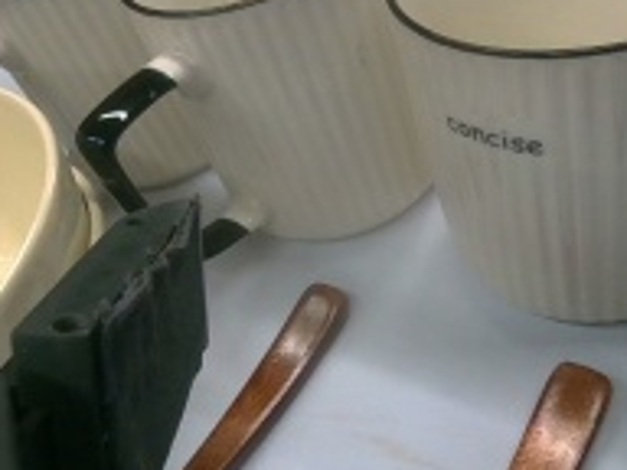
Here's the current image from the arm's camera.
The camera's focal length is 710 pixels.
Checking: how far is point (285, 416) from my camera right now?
Approx. 20.7cm
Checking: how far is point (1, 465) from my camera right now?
Approx. 5.8cm
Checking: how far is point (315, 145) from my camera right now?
Approx. 20.9cm
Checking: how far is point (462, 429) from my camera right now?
Approx. 18.8cm
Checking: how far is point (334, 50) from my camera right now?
Approx. 18.9cm
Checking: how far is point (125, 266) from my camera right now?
Approx. 8.2cm
